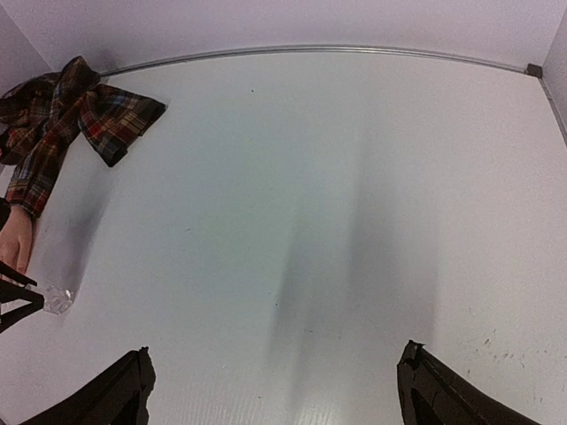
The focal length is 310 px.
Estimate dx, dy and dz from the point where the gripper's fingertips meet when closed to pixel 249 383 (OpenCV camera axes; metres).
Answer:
(-0.028, 0.107, 0.159)

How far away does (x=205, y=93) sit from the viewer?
45.2 centimetres

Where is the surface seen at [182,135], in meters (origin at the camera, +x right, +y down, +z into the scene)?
(-0.138, -0.113, 0.419)

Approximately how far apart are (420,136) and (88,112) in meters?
0.534

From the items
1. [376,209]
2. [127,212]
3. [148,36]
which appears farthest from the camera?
[148,36]

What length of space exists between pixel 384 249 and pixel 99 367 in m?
0.343

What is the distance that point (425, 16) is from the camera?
375 millimetres

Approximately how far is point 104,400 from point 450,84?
1.600 feet

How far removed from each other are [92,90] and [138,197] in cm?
31.5

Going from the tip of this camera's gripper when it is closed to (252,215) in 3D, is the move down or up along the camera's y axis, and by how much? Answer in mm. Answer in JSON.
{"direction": "up", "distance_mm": 48}

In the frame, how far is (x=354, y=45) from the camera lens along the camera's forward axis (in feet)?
1.498

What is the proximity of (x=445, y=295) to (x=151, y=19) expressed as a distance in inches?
25.56

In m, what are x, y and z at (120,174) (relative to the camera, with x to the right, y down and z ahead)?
(-0.233, -0.057, 0.411)

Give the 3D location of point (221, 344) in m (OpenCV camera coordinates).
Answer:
(-0.054, 0.128, 0.275)

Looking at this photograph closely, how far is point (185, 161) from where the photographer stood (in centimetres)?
39.3

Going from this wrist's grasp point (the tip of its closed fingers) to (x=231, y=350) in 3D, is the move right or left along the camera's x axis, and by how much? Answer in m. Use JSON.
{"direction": "left", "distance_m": 0.046}

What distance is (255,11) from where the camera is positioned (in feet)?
1.449

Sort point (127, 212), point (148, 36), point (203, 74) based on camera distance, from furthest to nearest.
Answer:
point (148, 36)
point (203, 74)
point (127, 212)

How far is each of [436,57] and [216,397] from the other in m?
0.549

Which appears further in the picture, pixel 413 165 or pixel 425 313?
pixel 413 165

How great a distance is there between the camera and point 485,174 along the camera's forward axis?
29.6cm

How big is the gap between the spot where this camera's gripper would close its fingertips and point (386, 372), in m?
0.191

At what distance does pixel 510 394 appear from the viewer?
19.1 cm

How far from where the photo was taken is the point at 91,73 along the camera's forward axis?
511 millimetres

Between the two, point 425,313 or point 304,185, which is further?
point 304,185

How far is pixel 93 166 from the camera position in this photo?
0.438 m

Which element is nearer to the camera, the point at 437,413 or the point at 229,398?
the point at 437,413
